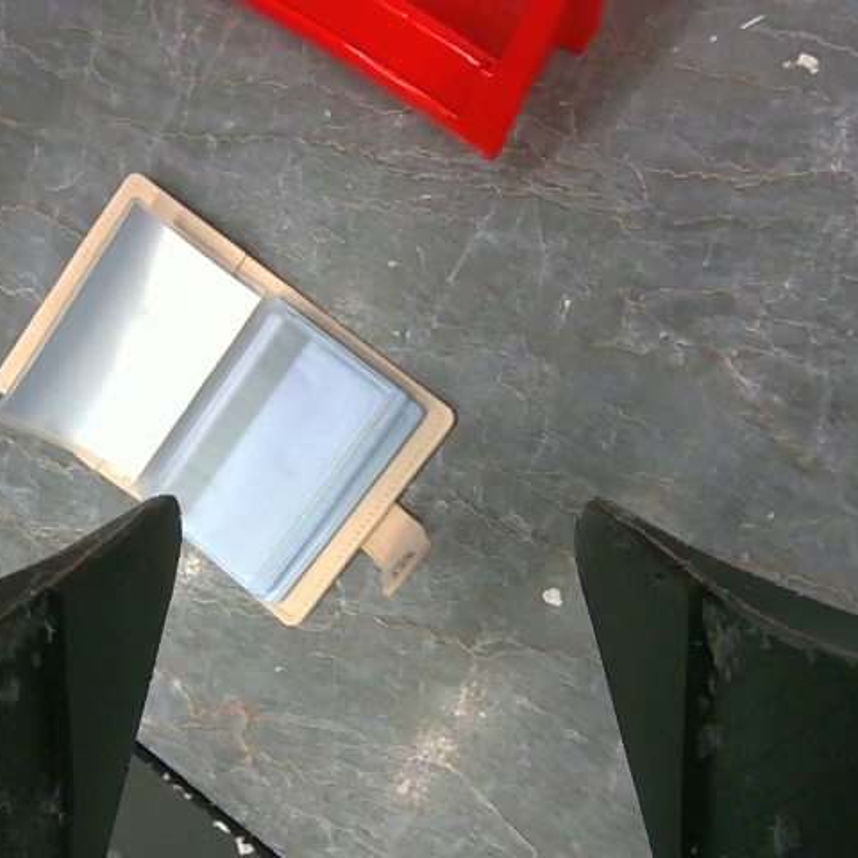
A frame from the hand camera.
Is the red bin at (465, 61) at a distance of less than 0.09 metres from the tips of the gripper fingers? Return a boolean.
false
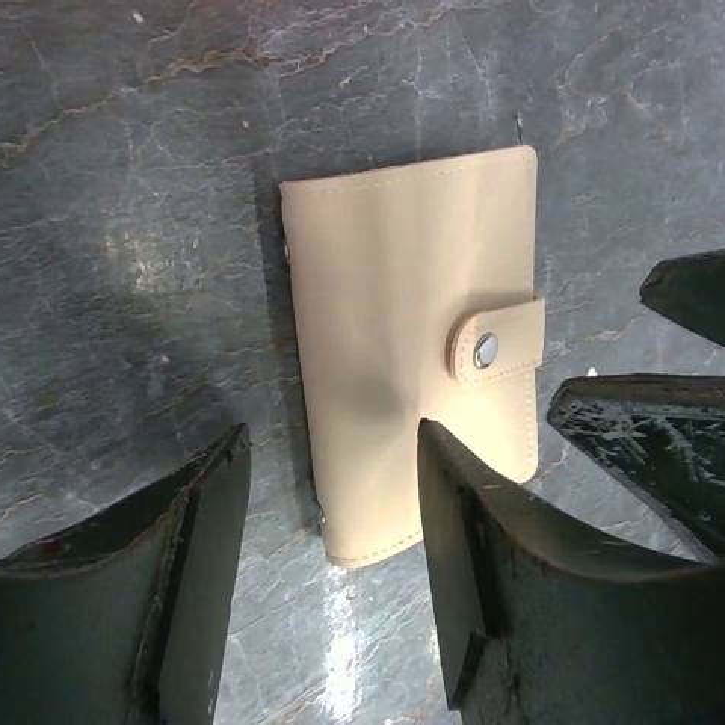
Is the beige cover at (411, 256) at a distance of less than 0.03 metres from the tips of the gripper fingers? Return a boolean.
false
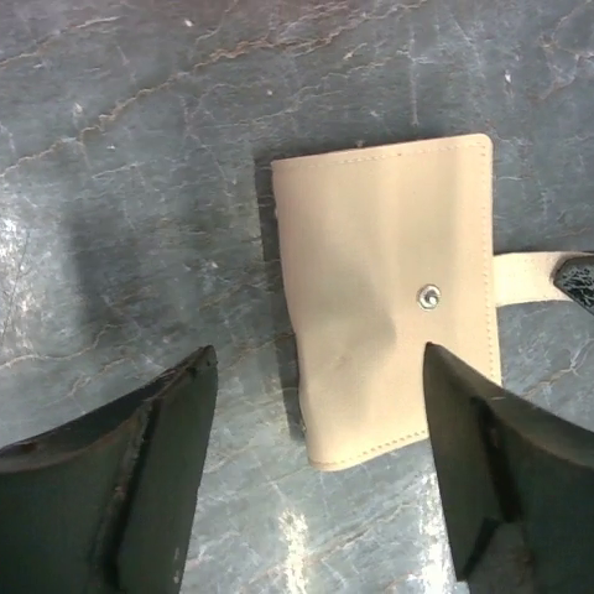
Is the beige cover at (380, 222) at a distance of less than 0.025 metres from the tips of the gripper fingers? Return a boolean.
false
